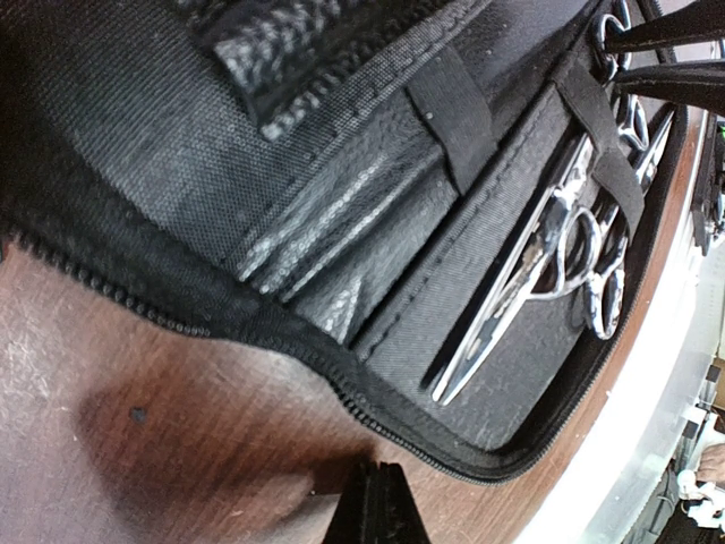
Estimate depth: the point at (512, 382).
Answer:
109 millimeters
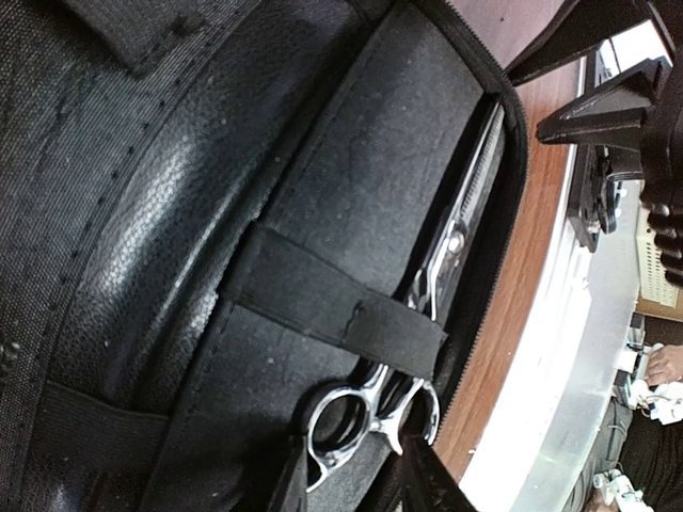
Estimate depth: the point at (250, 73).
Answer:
69 millimeters
